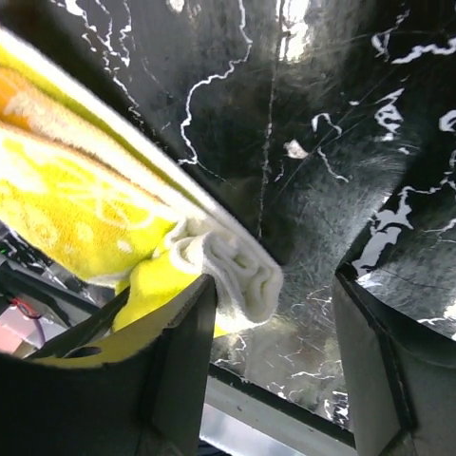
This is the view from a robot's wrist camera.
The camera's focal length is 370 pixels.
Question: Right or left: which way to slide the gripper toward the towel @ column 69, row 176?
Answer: Left, as far as I can tell.

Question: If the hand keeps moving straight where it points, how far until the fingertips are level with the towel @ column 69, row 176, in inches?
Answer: 1.3 in from the fingertips.

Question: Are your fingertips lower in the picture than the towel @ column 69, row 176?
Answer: Yes.

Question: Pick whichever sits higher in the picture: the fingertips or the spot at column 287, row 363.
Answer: In the picture, the fingertips appear higher than the spot at column 287, row 363.

